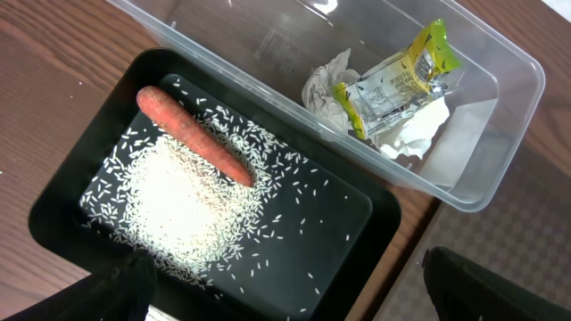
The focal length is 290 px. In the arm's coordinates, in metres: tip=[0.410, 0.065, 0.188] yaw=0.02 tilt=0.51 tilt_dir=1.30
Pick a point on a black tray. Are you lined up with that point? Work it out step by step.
Black tray: pixel (348, 259)
Where the gripper would land: (253, 201)
Gap right in the image ≈ 0.098 m
Gap up in the image ≈ -0.061 m
Image right, in the arm's axes = (cos(yaw), sin(yaw)) = (cos(0.02), sin(0.02)) = (1.000, 0.020)
Image up, in the arm's axes = (-sin(yaw), cos(yaw)) = (-0.020, 1.000)
Move = gap right × image right + gap up × image up = 0.098 × (1.000, 0.020) + (-0.061) × (-0.020, 1.000) = (0.099, -0.059) m
Goal = tip + move = (0.410, 0.065) + (0.099, -0.059) = (0.509, 0.006) m
Distance to move = √(0.099² + (-0.059)²) = 0.115 m
Lined up (within 0.02 m)? 0.115 ≥ 0.02, so no
